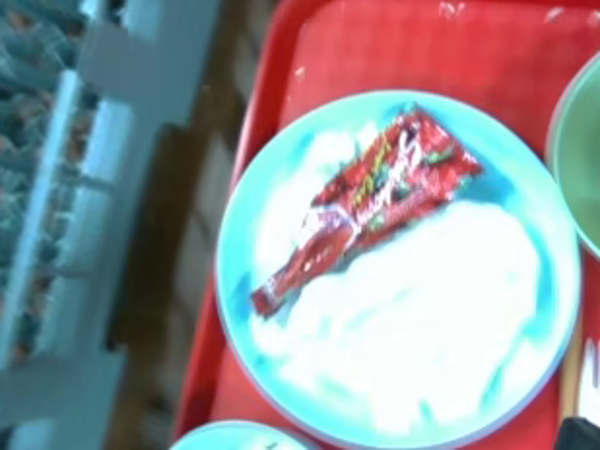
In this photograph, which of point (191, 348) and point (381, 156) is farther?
point (191, 348)

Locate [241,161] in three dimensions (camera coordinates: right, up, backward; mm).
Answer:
(-35, 37, -367)

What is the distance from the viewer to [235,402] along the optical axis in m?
0.37

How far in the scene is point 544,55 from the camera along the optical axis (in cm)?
33.0

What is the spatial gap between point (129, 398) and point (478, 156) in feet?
0.84

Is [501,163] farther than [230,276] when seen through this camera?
No

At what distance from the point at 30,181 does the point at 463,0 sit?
29.4 cm

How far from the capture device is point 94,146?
0.34 meters

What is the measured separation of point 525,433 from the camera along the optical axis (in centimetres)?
31.8

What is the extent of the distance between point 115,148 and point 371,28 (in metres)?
0.16

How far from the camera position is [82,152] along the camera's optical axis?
1.081 feet

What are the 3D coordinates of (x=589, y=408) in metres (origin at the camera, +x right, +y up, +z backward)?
(0.133, -0.085, -0.305)

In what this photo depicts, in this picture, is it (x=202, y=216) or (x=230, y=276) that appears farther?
(x=202, y=216)

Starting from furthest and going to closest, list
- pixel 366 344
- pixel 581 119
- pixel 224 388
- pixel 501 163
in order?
pixel 224 388, pixel 366 344, pixel 501 163, pixel 581 119

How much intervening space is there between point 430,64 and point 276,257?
0.444 ft

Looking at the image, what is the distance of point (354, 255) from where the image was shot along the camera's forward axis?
33.7 cm

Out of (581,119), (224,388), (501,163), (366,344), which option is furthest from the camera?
(224,388)

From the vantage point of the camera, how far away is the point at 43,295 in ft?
1.06

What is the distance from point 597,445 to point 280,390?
266mm

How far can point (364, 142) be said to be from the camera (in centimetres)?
33.7

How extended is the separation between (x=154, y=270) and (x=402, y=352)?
162mm

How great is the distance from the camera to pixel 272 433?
33.7 cm

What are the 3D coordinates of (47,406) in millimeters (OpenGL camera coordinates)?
(-142, -102, -345)
